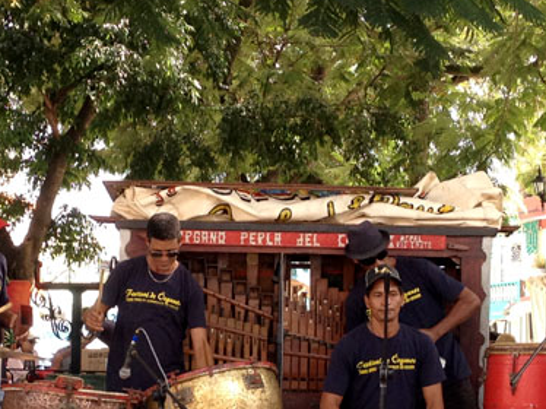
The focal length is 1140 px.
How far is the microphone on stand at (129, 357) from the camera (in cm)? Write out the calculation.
Endpoints: (137, 334), (120, 378)
Real size: about 21.8 cm
Size in the image = sqrt((137 - 120)^2 + (378 - 334)^2) = 47 px
Depth = focal length * real size / size in the image = 1140 * 21.8 / 47 = 528.8 cm
